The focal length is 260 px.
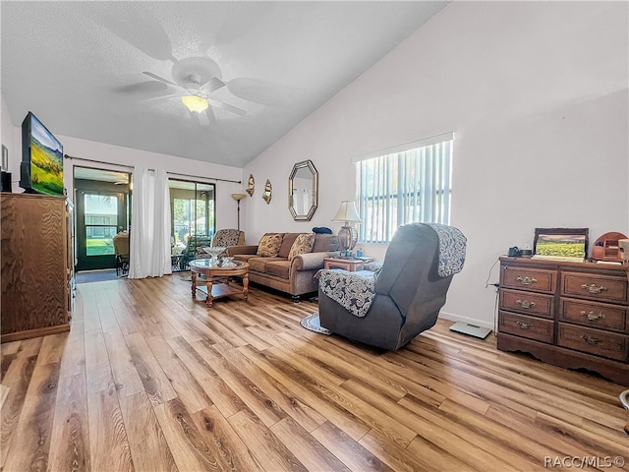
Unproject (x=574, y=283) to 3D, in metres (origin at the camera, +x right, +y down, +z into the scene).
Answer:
(1.82, 0.33, 1.79)

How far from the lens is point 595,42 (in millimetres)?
2018

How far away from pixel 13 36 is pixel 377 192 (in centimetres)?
415

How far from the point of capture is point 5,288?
2086 mm

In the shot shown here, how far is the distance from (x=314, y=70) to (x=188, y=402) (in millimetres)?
3783

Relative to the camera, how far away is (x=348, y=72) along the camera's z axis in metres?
3.57

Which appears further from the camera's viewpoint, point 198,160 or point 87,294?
point 198,160

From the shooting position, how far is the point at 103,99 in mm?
3568

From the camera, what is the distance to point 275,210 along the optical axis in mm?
5355

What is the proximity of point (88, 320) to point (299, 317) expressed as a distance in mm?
2170

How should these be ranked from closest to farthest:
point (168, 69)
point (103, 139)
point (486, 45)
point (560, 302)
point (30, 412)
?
point (30, 412) < point (560, 302) < point (486, 45) < point (168, 69) < point (103, 139)

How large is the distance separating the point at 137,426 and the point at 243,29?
3397mm

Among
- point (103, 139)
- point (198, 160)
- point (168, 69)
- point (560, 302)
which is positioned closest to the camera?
point (560, 302)

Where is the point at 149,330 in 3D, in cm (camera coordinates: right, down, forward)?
(-154, 89, 239)

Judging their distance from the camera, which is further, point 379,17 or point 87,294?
point 87,294

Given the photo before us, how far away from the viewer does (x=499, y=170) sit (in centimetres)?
249

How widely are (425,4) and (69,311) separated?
485 centimetres

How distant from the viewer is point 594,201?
2.03 meters

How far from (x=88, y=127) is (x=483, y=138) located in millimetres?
5584

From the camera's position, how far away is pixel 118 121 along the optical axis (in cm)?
409

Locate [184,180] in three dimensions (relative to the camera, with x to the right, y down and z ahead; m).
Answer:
(-2.85, -1.22, 5.60)

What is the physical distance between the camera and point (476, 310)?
104 inches
